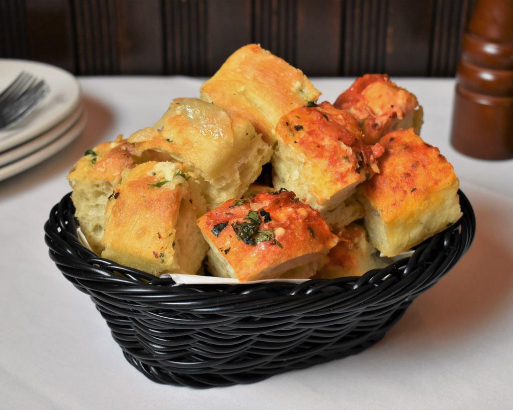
What distance separates the bread with herb flakes located at x=208, y=146 from the camera? Answer: 535 mm
Which of these is closer to the viewer: the black wicker basket located at x=248, y=311 or point x=300, y=97? Answer: the black wicker basket located at x=248, y=311
what is distance of point x=155, y=321 to the camera Answer: 513 mm
How much distance separates the camera from point x=445, y=196? Answer: 554 mm
